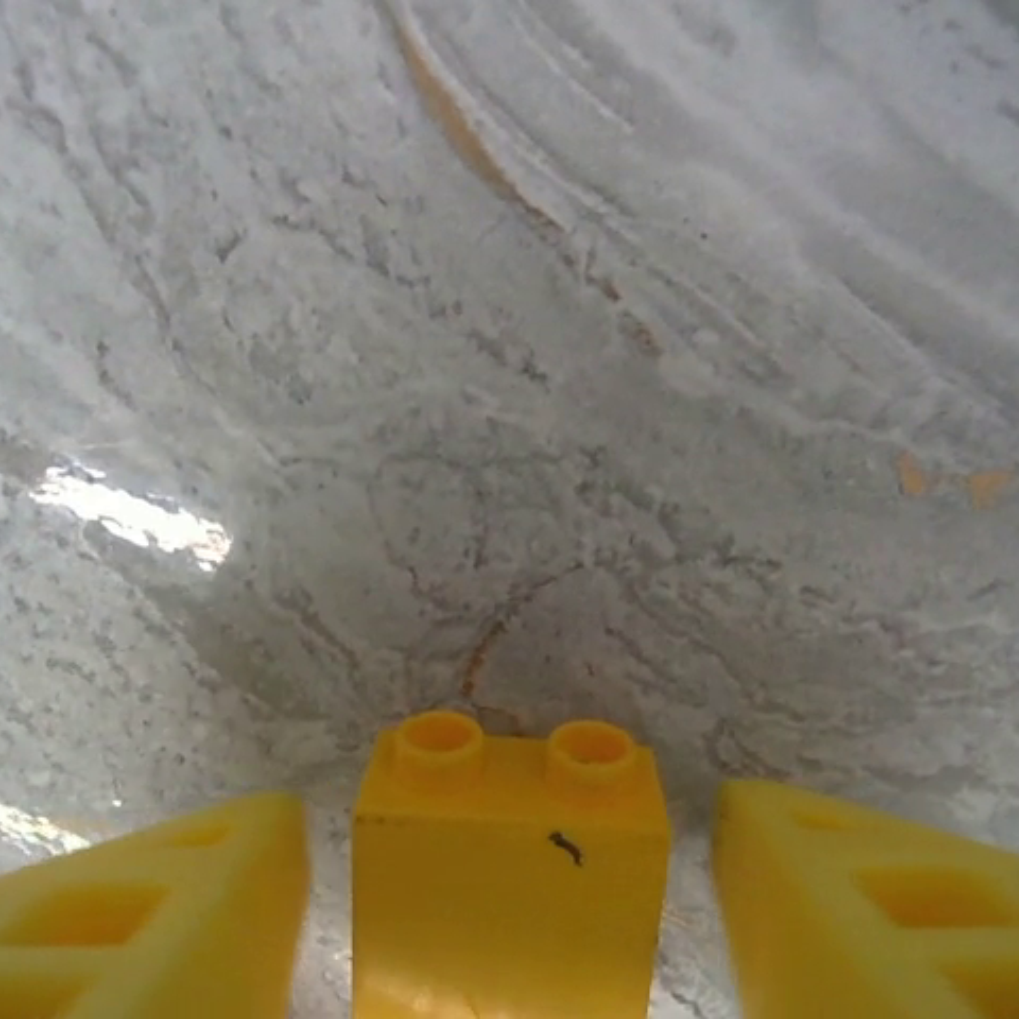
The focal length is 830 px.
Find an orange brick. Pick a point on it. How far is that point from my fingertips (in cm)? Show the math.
Where the fingertips would meet: at (509, 824), depth ≈ 9.3 cm
Orange brick: at (508, 879), depth ≈ 8.3 cm
Ahead = object depth - fingertip depth = 8.3 - 9.3 = -1.0 cm
Right of the fingertips ≈ 0.0 cm
Down from the fingertips ≈ 0.2 cm
Total distance = sqrt(ahead^2 + right^2 + down^2) = sqrt((-1.0)^2 + 0.0^2 + 0.2^2) = 1.0 cm
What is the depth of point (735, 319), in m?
0.081
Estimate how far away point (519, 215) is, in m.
0.079
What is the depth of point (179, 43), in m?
0.076
